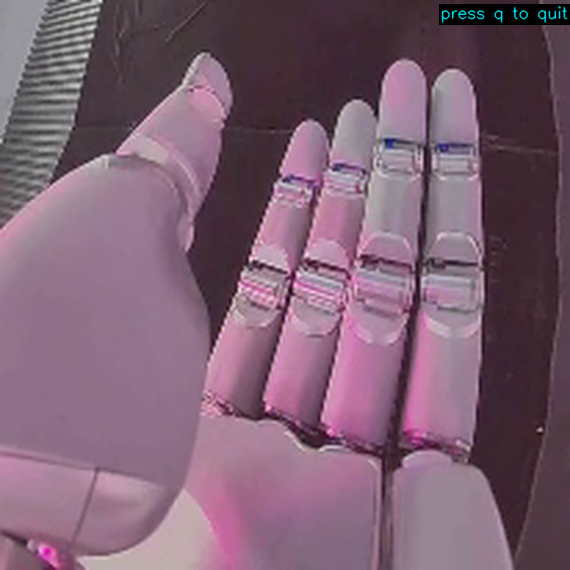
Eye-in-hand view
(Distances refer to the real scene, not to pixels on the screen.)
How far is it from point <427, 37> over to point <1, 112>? Roughly 166.8 centimeters.
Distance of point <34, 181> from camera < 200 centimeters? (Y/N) Y.
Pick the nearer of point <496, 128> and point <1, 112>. Point <496, 128>.
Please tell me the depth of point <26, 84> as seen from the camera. Roughly 121.2 centimeters.
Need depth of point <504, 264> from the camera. Roughly 61.6 centimeters.
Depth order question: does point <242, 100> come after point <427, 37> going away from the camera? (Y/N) Y.
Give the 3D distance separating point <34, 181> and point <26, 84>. Roughly 43.5 centimeters.
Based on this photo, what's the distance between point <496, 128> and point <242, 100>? Roughly 54.8 centimeters.
